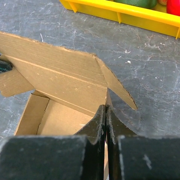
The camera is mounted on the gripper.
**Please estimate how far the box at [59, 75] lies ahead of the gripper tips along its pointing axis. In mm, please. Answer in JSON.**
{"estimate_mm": 47}

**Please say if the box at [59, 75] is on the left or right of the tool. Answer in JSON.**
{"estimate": "left"}

